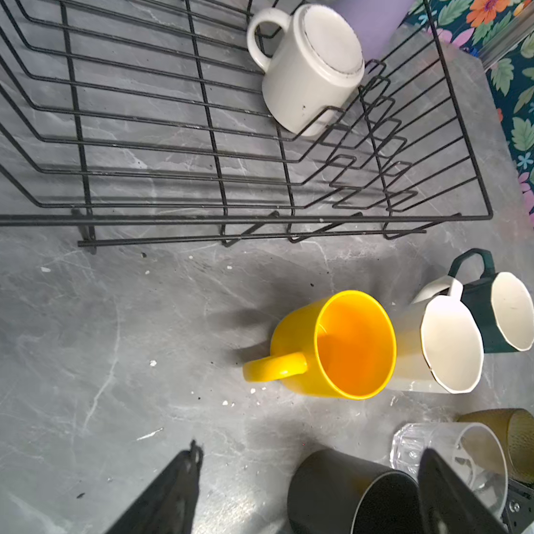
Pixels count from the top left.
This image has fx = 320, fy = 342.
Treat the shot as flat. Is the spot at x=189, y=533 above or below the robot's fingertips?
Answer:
below
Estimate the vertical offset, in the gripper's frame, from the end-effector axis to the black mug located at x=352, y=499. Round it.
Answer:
0.15 m down
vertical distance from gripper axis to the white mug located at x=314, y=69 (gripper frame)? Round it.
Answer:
0.12 m up
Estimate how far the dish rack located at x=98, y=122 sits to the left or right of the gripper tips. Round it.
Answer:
0.19 m left
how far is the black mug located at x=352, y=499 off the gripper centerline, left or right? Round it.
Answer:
0.03 m right
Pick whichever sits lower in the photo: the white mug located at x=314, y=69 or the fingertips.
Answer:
the fingertips
